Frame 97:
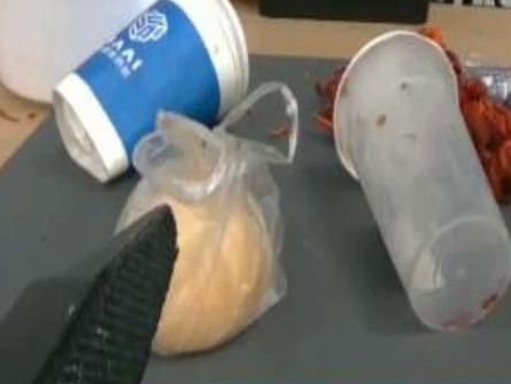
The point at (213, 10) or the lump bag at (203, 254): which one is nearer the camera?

The lump bag at (203, 254).

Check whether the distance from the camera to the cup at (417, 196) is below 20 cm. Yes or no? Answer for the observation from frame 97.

No.

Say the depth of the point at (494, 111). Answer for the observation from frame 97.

Approximately 42.3 cm.

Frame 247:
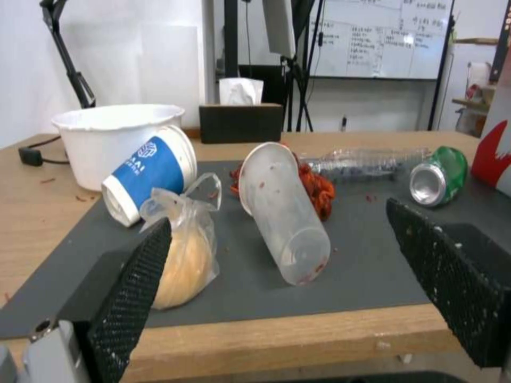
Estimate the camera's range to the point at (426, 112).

Approximately 299.9 cm.

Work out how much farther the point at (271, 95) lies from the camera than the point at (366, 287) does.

Approximately 229.9 cm.

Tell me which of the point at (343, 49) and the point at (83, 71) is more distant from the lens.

The point at (343, 49).

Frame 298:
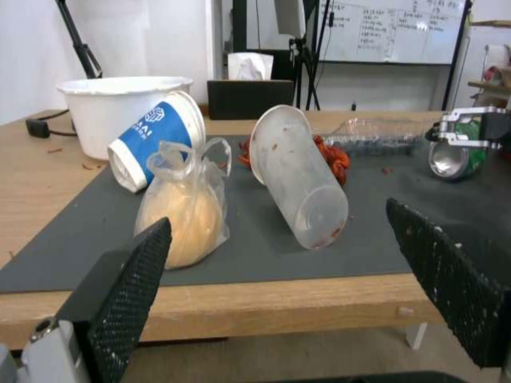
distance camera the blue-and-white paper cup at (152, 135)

Approximately 35.7 cm.

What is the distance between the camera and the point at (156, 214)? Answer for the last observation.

Approximately 22.3 cm.

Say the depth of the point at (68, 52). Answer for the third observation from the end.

Approximately 46.7 cm.

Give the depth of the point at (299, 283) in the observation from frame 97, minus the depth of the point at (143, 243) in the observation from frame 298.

22.4 cm.

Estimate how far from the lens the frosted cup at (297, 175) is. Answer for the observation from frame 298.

Approximately 25.5 cm.

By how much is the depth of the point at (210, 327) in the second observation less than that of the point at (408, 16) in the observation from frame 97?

48.2 cm.

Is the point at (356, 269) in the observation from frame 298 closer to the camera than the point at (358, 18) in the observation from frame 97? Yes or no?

Yes.

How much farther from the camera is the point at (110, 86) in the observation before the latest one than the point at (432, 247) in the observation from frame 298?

66.0 cm.

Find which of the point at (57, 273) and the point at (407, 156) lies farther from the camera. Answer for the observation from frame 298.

The point at (407, 156).

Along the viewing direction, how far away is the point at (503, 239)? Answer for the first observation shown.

Approximately 25.9 cm.

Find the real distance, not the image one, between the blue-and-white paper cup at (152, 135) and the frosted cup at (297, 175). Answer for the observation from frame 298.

Approximately 21.4 cm.

